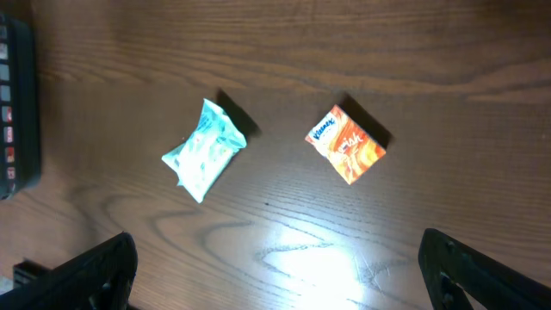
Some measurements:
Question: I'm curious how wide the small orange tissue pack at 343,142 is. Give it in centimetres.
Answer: 4.7

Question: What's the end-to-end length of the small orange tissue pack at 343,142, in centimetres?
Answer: 6.9

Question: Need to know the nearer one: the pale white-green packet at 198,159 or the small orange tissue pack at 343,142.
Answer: small orange tissue pack

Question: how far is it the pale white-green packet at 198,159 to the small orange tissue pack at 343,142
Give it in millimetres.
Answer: 188

